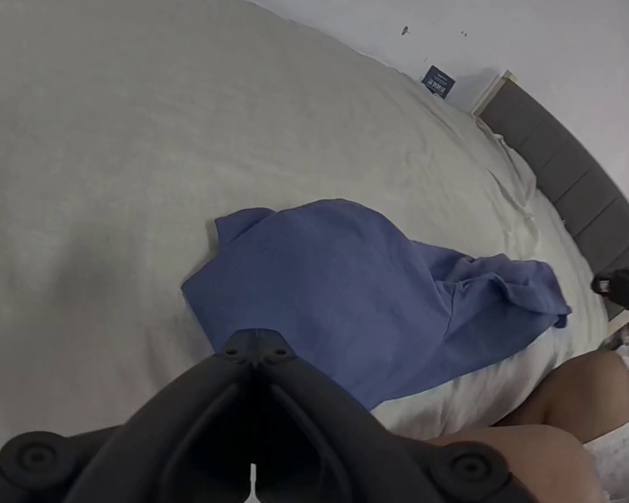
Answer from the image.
From where the picture was taken, point x=173, y=324 is about 17.1 centimetres away.
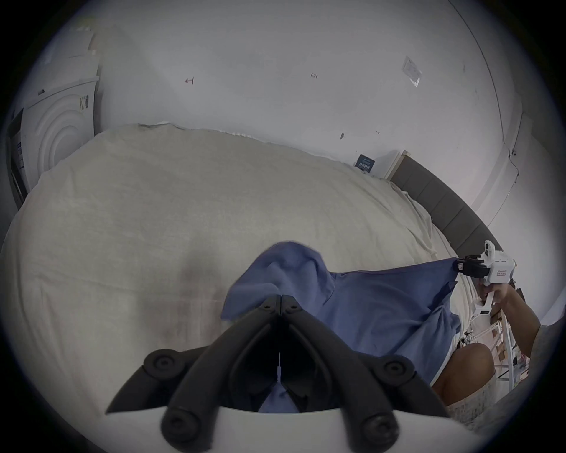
From where the picture was taken, point x=340, y=146 is about 101.7 centimetres away.
